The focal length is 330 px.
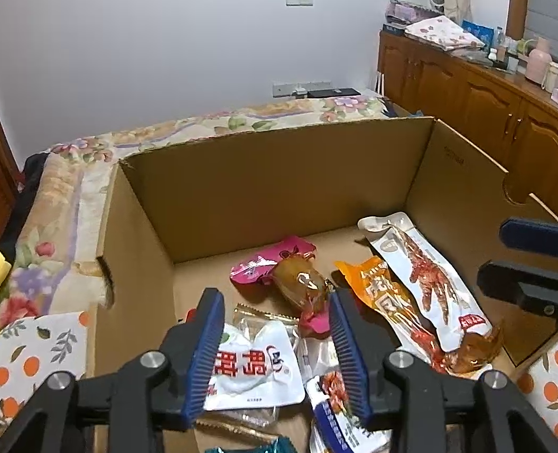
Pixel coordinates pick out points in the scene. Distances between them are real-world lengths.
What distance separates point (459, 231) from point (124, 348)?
11.53 inches

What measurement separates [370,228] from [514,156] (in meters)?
1.305

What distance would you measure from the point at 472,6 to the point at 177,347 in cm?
224.0

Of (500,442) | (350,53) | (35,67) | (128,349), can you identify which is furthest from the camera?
(350,53)

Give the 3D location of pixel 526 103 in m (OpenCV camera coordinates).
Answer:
(1.042, -0.505, 0.995)

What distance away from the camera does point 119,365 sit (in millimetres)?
132

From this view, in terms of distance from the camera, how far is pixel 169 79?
1672 mm

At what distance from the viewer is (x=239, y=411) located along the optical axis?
7.38 inches

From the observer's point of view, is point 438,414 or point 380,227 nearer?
point 438,414

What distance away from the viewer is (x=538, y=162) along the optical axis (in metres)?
1.021

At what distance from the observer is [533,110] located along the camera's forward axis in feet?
3.182

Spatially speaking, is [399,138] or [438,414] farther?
[399,138]

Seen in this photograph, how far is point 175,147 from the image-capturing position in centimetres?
23.8

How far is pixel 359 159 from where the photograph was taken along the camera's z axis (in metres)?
0.296

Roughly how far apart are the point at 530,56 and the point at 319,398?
174.0cm

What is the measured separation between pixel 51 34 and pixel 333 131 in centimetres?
187.3

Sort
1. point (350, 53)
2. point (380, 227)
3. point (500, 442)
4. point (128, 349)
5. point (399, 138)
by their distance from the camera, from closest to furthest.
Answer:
1. point (500, 442)
2. point (128, 349)
3. point (399, 138)
4. point (380, 227)
5. point (350, 53)

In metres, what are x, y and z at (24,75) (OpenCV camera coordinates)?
(-1.477, -0.856, 1.291)

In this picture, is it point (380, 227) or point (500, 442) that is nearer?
point (500, 442)

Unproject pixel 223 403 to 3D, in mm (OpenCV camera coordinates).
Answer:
(-36, 116, 188)

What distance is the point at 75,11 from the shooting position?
1.198 m

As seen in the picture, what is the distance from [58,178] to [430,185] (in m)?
0.891

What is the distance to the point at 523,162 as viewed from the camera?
3.612 feet
